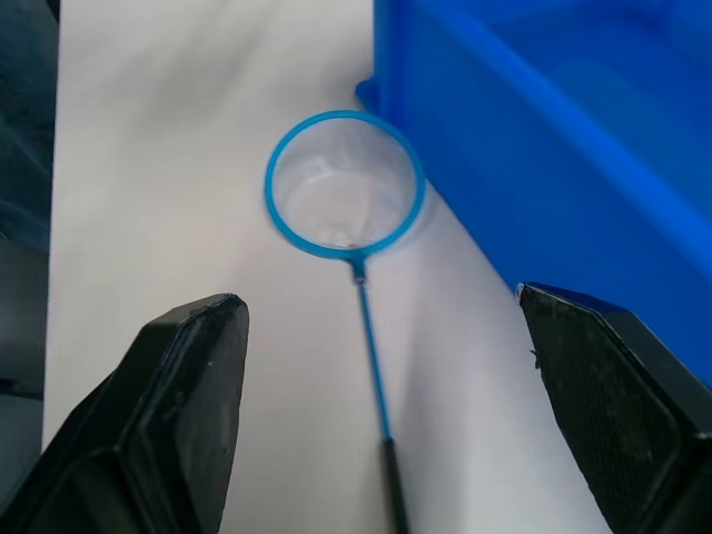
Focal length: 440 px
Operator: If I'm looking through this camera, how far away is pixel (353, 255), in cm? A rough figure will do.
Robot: 17cm
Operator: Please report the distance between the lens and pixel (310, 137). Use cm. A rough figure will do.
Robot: 19cm
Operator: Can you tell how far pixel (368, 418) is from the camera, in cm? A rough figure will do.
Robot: 15cm
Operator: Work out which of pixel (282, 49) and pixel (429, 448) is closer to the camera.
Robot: Pixel (429, 448)
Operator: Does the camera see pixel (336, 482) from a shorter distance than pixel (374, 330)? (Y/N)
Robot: Y
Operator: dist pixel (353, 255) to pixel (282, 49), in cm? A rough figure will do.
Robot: 16cm
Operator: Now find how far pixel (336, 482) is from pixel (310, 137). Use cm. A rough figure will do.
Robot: 13cm
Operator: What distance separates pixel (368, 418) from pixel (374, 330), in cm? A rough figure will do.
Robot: 3cm
